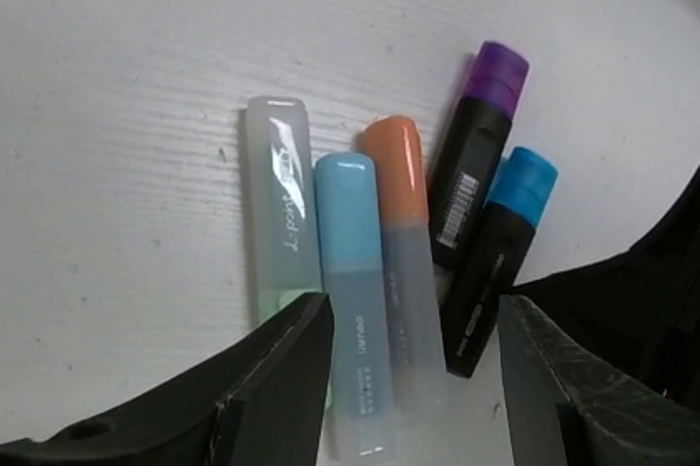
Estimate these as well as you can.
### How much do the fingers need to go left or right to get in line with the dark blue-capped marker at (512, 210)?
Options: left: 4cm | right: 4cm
right: 4cm

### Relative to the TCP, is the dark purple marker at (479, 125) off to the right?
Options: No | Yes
Yes

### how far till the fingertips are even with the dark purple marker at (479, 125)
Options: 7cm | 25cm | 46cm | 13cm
13cm

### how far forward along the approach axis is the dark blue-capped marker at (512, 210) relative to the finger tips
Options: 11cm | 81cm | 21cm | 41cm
11cm

